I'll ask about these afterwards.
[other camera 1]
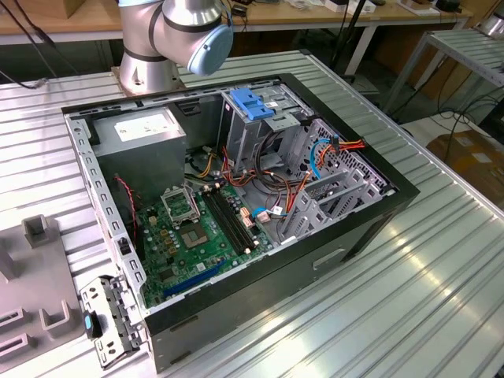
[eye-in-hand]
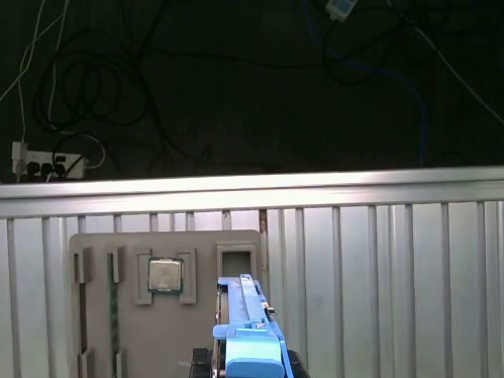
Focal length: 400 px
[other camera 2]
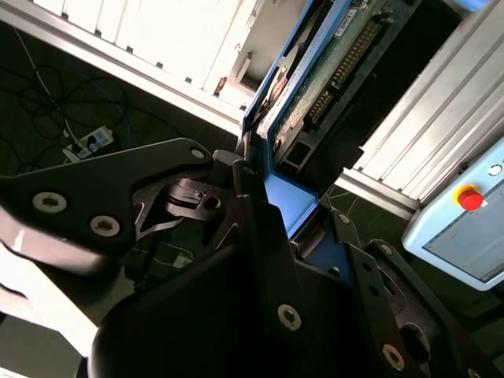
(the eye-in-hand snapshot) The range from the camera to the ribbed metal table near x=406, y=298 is 45 cm.
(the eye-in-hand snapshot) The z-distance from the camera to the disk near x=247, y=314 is 16 cm.
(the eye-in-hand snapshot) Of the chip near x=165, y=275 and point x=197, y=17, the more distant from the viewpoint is point x=197, y=17.
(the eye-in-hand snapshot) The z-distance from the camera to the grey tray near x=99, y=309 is 41 cm.
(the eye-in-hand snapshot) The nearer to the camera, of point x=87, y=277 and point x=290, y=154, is point x=87, y=277.
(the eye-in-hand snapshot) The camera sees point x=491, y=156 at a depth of 134 cm.
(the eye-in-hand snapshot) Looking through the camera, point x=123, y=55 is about 128 cm away.
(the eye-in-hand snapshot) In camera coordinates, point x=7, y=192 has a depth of 42 cm.
